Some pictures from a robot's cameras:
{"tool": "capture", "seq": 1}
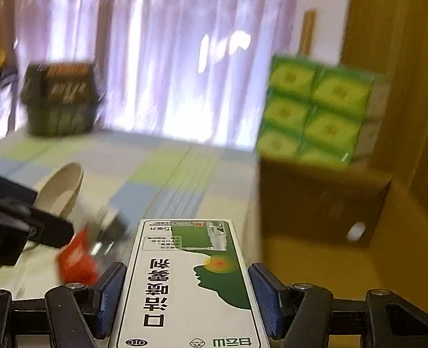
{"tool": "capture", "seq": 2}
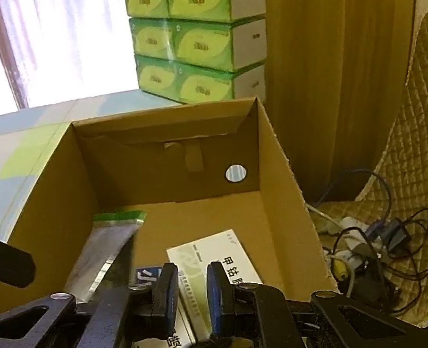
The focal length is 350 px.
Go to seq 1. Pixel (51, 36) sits 1.543 meters from the camera.
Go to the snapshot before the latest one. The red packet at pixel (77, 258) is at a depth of 0.295 meters.
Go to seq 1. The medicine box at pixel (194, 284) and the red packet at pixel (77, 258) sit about 0.218 meters from each other.
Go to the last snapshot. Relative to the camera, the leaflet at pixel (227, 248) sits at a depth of 0.342 meters.
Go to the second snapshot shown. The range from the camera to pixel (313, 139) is 0.888 meters.
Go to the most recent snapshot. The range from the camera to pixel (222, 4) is 0.485 meters.
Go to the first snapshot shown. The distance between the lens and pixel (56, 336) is 0.065 meters.
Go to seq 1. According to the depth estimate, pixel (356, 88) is 0.629 meters from the camera.
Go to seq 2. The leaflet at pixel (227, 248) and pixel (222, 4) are 0.355 meters apart.
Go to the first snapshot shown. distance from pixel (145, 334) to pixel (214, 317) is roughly 0.022 meters
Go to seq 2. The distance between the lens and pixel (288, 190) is 0.276 meters.
